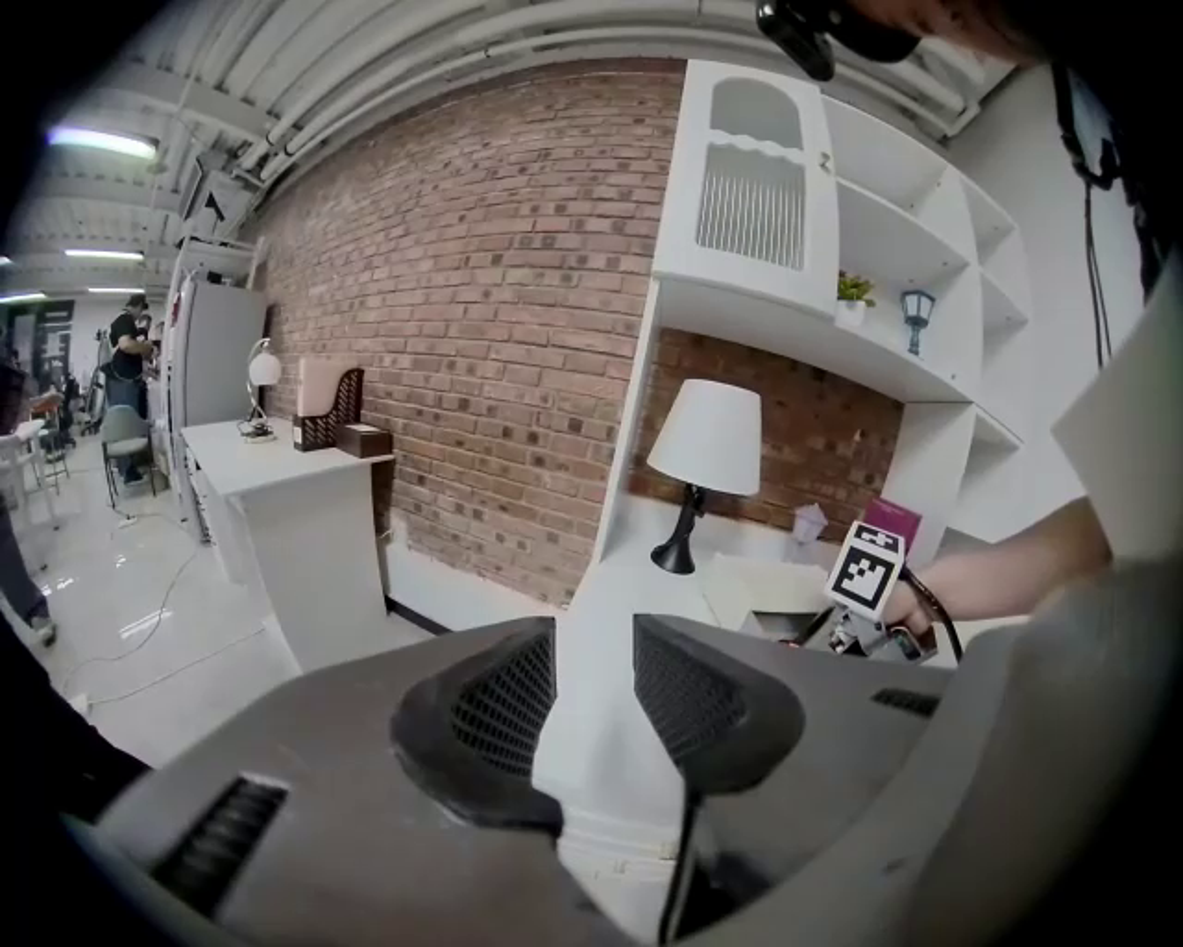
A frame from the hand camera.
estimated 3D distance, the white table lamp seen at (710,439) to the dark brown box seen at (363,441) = 41.5 in
